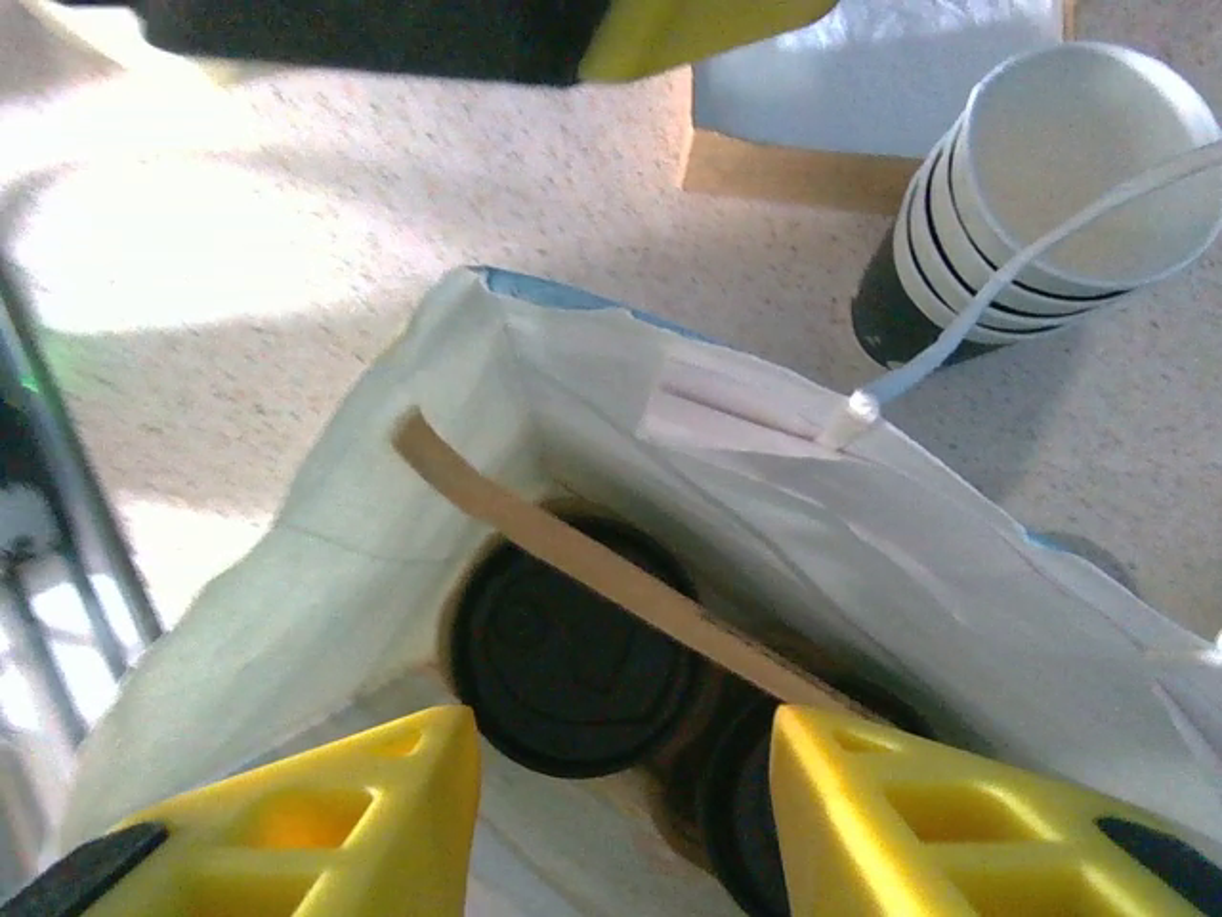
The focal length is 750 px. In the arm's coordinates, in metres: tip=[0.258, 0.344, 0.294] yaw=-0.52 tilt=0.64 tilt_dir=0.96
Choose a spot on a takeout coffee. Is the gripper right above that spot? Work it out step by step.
Takeout coffee: at (569, 660)
Going straight down, the gripper lands at: (593, 657)
Gap right in the image ≈ -0.008 m
Gap up in the image ≈ -0.001 m
Image right, in the arm's axes = (cos(yaw), sin(yaw)) = (cos(-0.52), sin(-0.52)) = (0.868, -0.497)
Image up, in the arm's axes = (-sin(yaw), cos(yaw)) = (0.497, 0.868)
Move = gap right × image right + gap up × image up = -0.008 × (0.868, -0.497) + (-0.001) × (0.497, 0.868) = (-0.007, 0.003) m
New position = tip + move = (0.258, 0.344) + (-0.007, 0.003) = (0.251, 0.347) m
Distance to move = √((-0.007)² + 0.003²) = 0.008 m
Lined up (within 0.02 m)? 0.008 < 0.02, so yes
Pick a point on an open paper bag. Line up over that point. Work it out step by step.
Open paper bag: at (382, 516)
Going straight down, the gripper lands at: (593, 657)
Gap right in the image ≈ -0.045 m
Gap up in the image ≈ 0.035 m
Image right, in the arm's axes = (cos(yaw), sin(yaw)) = (cos(-0.52), sin(-0.52)) = (0.868, -0.497)
Image up, in the arm's axes = (-sin(yaw), cos(yaw)) = (0.497, 0.868)
Move = gap right × image right + gap up × image up = -0.045 × (0.868, -0.497) + 0.035 × (0.497, 0.868) = (-0.022, 0.053) m
New position = tip + move = (0.258, 0.344) + (-0.022, 0.053) = (0.236, 0.397) m
Distance to move = √((-0.022)² + 0.053²) = 0.057 m
Lined up before the move (within 0.02 m)? 0.057 ≥ 0.02, so no
